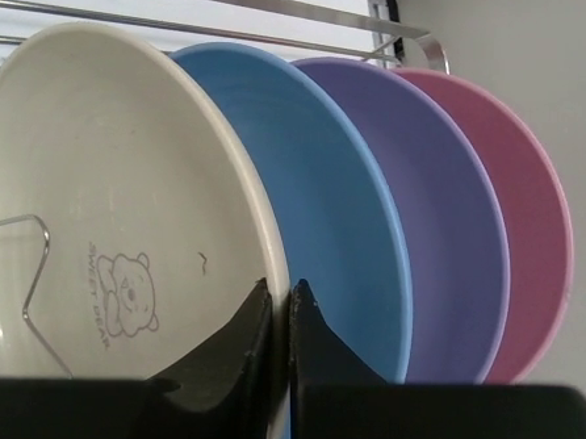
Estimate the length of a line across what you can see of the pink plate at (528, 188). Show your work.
Physical size ~ 13.9 cm
Edges: (464, 80), (543, 351)
Size in pixels = sqrt((543 - 464)**2 + (351 - 80)**2) = 282 px
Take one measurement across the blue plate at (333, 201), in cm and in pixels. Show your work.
Physical size ~ 13.1 cm
Edges: (239, 45), (408, 357)
Size in pixels = sqrt((408 - 239)**2 + (357 - 45)**2) = 355 px
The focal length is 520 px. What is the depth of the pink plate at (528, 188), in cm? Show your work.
Depth = focal length * physical size / size in pixels = 520 * 13.9 / 282 = 25.6 cm
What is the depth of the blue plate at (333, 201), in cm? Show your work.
Depth = focal length * physical size / size in pixels = 520 * 13.1 / 355 = 19.2 cm
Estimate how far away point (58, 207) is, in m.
0.199
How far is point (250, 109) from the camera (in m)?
0.212
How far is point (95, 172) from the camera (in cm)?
18.7
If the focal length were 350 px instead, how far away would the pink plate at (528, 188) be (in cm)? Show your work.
Depth = focal length * physical size / size in pixels = 350 * 13.9 / 282 = 17.3 cm
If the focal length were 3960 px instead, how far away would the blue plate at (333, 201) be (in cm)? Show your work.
Depth = focal length * physical size / size in pixels = 3960 * 13.1 / 355 = 146.1 cm
